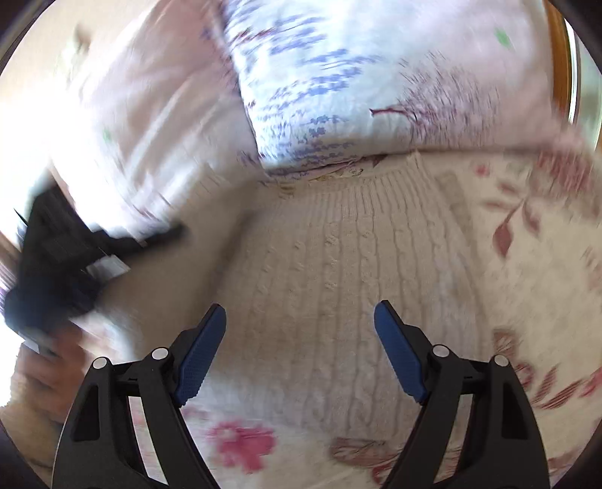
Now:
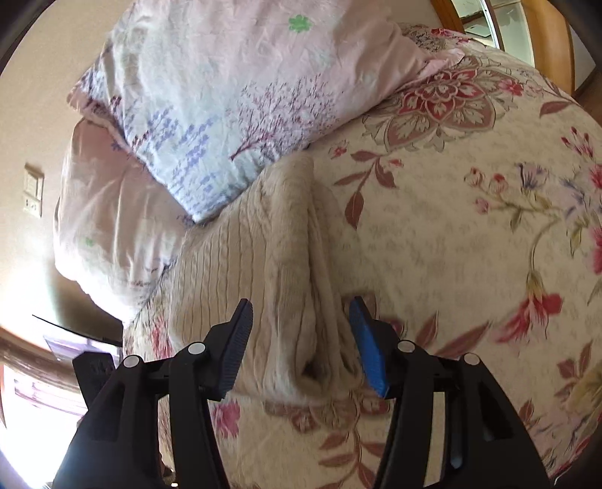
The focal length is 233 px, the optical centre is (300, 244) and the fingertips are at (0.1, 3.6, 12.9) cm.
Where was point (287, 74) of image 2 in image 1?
[481, 70]
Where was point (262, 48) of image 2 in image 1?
[465, 32]
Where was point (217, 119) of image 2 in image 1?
[383, 61]
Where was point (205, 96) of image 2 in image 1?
[381, 31]
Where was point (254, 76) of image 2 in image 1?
[447, 49]
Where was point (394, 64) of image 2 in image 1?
[545, 124]
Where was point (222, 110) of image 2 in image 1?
[395, 56]
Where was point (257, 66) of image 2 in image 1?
[455, 42]
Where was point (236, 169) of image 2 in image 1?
[369, 128]
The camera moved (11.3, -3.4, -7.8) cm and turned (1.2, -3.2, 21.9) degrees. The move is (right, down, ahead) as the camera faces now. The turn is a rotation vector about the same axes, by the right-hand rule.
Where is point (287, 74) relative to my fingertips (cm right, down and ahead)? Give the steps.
In image 1: (481, 70)
Lens distortion: too large to triangulate
Depth: about 19.0 cm
Right of the camera: about -1.3 cm
Down from the camera: about -17.2 cm
From the fingertips = (right, down, depth) - fingertips = (-1.3, -17.2, 19.0) - (0.1, 3.6, 12.9) = (-1.4, -20.8, 6.1) cm
Between the fingers? no
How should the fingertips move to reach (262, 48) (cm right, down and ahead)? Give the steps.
In image 1: (465, 32)
Lens distortion: too large to triangulate
Depth: about 17.3 cm
Right of the camera: about -3.9 cm
Down from the camera: about -20.1 cm
From the fingertips = (right, down, depth) - fingertips = (-3.9, -20.1, 17.3) - (0.1, 3.6, 12.9) = (-4.0, -23.7, 4.4) cm
Between the fingers? no
